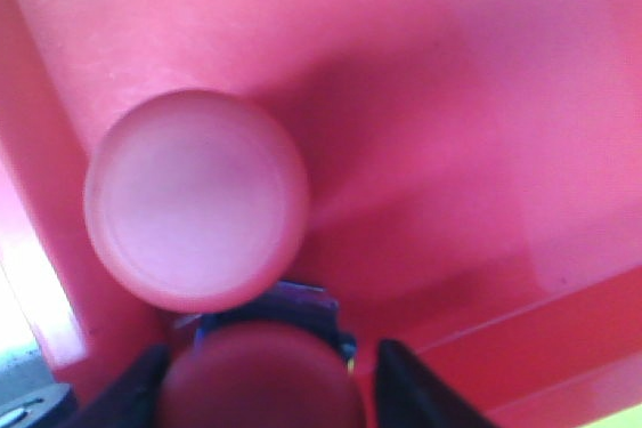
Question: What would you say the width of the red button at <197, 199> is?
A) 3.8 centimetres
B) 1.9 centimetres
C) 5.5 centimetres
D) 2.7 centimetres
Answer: A)

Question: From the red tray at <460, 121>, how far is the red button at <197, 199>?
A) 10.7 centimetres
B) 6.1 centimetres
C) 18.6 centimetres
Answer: A)

